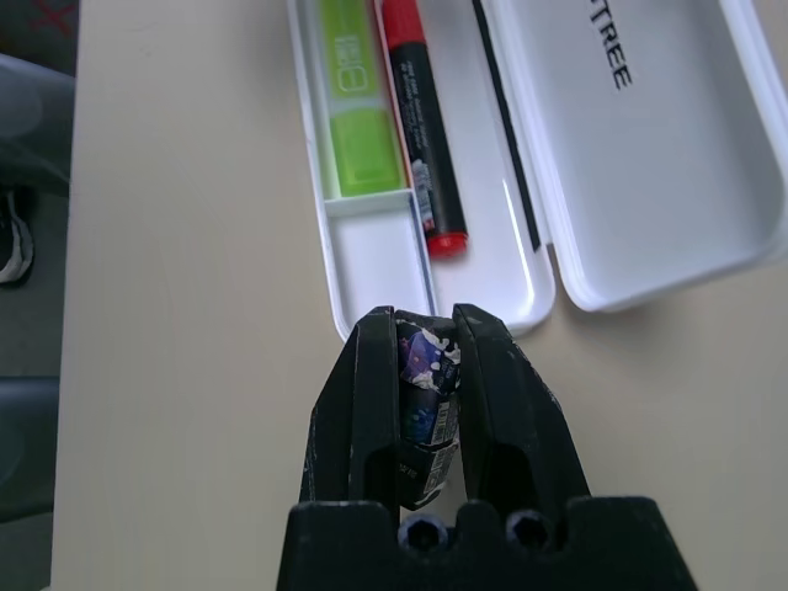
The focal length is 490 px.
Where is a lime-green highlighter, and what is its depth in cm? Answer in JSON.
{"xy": [367, 154], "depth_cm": 19.6}
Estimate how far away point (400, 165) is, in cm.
19.7
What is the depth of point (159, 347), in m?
0.19
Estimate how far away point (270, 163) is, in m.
0.21
